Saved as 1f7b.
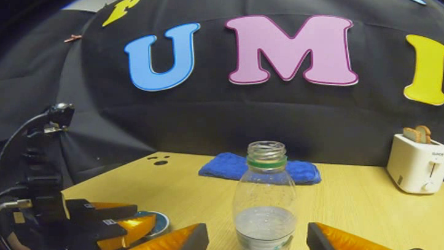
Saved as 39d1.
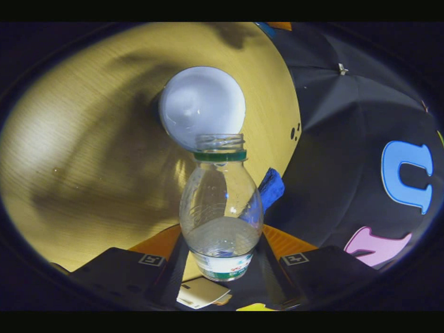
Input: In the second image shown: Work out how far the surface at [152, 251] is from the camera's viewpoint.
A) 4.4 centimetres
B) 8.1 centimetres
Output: B
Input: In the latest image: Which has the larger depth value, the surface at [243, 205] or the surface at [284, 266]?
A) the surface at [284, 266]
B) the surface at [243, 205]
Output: B
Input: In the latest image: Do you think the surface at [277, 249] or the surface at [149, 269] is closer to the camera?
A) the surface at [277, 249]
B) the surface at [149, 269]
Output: B
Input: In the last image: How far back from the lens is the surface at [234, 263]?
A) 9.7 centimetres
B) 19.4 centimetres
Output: A
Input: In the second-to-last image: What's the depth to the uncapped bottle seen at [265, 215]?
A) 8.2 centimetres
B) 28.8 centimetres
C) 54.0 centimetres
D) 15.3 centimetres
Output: D
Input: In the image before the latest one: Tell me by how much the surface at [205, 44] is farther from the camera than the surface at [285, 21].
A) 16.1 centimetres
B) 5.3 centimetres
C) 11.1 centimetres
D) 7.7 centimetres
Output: C
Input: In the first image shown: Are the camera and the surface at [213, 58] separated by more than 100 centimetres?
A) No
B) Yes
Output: A
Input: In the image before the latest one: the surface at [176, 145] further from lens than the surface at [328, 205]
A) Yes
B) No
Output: A
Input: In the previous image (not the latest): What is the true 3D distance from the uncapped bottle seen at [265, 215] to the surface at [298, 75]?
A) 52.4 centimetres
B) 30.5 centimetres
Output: A
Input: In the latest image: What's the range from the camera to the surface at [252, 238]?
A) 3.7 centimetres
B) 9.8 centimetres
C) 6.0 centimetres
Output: B
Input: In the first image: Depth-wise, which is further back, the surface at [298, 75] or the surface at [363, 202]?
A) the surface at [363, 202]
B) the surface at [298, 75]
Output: B
